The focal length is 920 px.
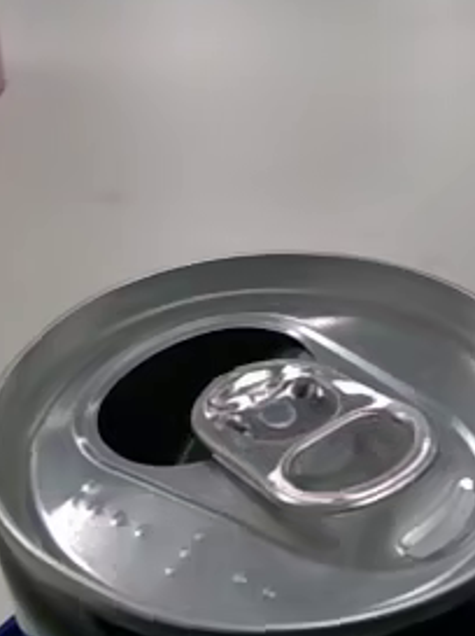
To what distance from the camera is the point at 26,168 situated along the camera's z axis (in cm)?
38.5

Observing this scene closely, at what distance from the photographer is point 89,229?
0.337 m

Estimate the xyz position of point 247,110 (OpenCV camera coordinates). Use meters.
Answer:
(0.005, -0.097, 0.429)

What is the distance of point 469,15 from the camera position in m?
0.552

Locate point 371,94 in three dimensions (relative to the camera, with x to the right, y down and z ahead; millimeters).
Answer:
(65, -109, 441)

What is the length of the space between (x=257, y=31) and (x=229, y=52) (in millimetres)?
42

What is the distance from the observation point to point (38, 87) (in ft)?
1.535

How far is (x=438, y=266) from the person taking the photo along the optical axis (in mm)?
303

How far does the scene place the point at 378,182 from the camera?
35.9 cm

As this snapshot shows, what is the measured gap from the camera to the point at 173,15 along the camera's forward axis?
0.572 meters

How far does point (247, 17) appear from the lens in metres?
0.562

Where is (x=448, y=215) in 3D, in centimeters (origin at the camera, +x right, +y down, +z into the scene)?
(7.8, -3.8, 33.4)

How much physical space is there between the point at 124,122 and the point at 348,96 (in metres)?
0.109

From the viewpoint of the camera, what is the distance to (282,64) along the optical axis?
1.597ft
